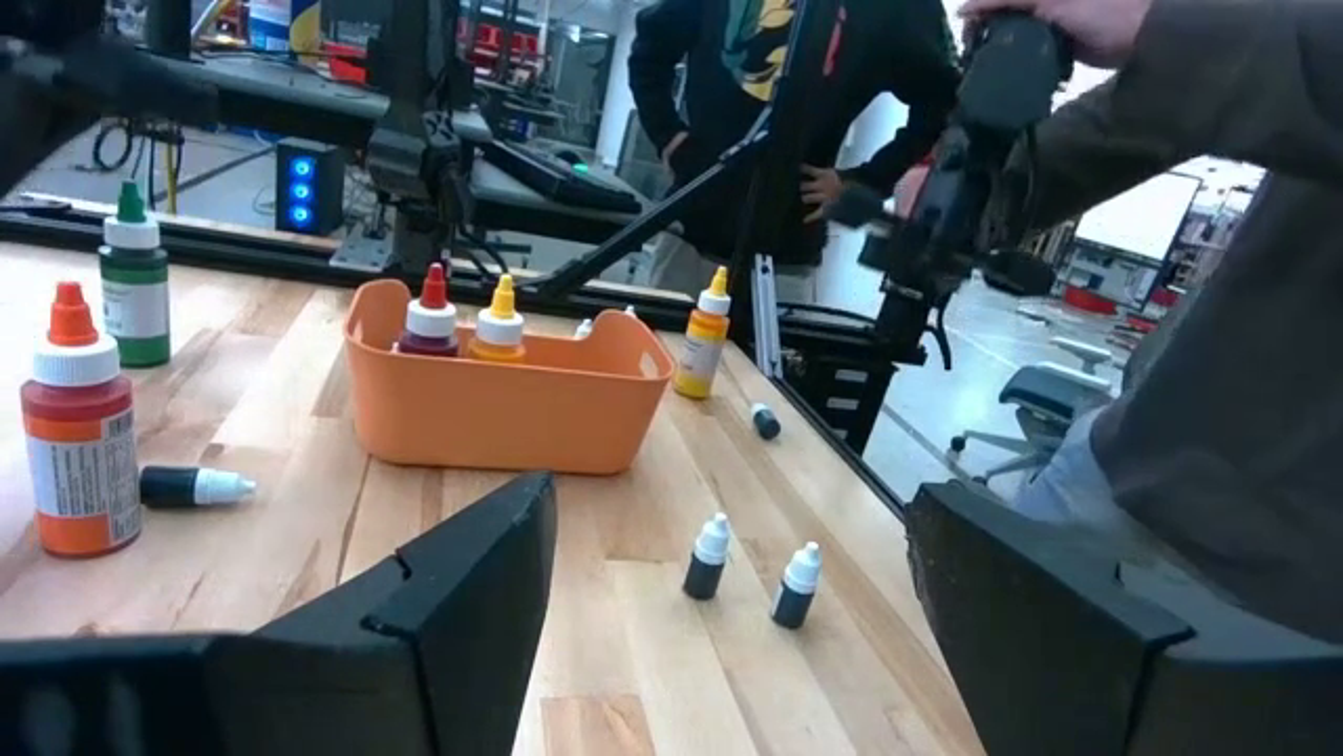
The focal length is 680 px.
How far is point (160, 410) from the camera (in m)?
0.43
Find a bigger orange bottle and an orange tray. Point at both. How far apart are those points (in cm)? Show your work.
Bigger orange bottle: pixel (76, 391), depth: about 28.3 cm
Orange tray: pixel (552, 412), depth: about 43.4 cm
Gap across the image: about 17.4 cm
Depth gap = 43.4 - 28.3 = 15.1 cm
Total distance = sqrt(gap across the image^2 + depth gap^2) = sqrt(17.4^2 + 15.1^2) = 23.0 cm
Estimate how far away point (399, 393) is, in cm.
40.3
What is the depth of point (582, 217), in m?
0.92
